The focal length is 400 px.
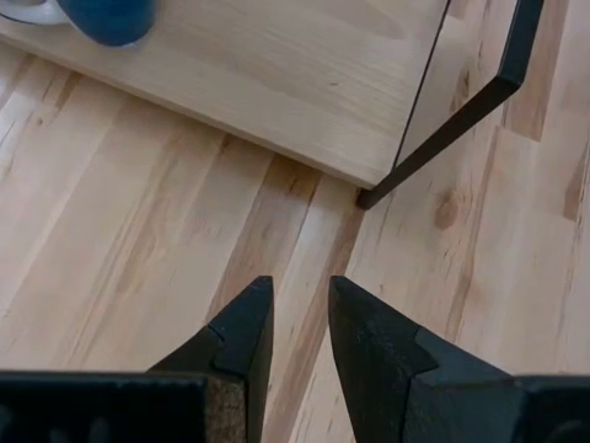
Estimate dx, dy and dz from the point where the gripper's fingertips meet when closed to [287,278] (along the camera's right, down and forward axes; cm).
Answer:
(-1.0, 2.4, 19.8)

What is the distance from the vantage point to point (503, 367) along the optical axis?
0.31m

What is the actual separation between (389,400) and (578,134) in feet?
1.37

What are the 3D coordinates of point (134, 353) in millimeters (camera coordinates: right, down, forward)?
(-115, 95, 276)

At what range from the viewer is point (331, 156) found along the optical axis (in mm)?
292

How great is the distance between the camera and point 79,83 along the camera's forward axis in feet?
1.07

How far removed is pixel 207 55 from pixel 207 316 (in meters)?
0.20

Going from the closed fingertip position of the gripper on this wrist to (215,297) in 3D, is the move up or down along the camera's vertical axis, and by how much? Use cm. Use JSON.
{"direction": "down", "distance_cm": 3.7}

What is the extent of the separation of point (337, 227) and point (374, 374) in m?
0.25

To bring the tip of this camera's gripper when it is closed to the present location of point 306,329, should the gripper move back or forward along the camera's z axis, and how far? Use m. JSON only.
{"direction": "forward", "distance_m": 0.190}

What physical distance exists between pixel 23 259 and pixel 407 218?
301 millimetres

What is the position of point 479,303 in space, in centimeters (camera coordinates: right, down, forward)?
(14.7, 6.5, 32.5)

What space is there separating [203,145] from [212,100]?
48mm

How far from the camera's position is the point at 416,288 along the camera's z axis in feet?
1.05

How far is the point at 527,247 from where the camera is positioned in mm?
345

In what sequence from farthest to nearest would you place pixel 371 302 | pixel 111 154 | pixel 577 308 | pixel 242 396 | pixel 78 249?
1. pixel 577 308
2. pixel 111 154
3. pixel 78 249
4. pixel 371 302
5. pixel 242 396

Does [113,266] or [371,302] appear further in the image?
[113,266]

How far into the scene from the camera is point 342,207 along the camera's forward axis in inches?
13.01

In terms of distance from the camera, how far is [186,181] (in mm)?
317

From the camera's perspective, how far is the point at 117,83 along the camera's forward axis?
287 millimetres

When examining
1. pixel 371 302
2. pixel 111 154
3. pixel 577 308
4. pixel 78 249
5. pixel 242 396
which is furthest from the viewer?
pixel 577 308

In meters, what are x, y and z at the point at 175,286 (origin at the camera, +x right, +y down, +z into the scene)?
(-0.090, 0.048, 0.293)

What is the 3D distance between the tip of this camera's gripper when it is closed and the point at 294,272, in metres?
0.20

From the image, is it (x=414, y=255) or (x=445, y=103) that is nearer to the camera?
(x=414, y=255)

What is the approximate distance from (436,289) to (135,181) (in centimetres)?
25.5

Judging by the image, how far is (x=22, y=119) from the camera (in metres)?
0.31

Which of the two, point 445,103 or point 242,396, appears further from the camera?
point 445,103
